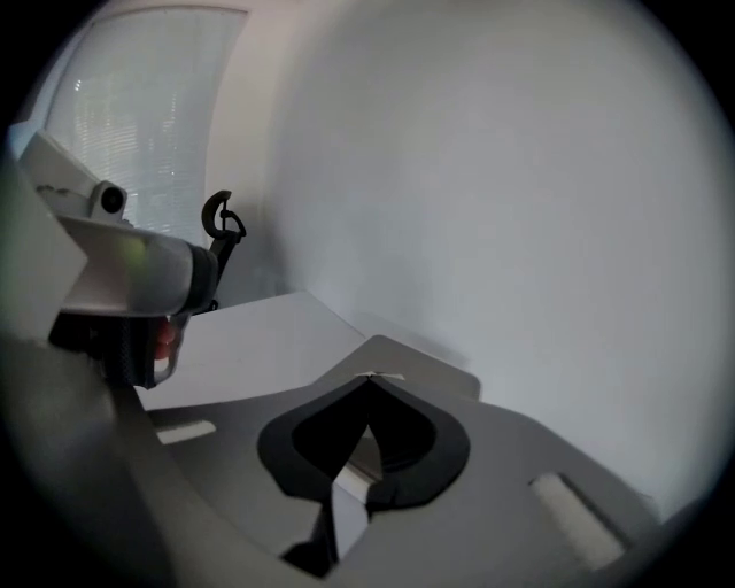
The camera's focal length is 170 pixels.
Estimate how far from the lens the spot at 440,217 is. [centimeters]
~18.5 cm.
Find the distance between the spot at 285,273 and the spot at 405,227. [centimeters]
~54.1 cm.
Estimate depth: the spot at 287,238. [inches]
~21.7 in.
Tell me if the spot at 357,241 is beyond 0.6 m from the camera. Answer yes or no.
No.
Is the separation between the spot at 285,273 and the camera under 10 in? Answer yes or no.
No.
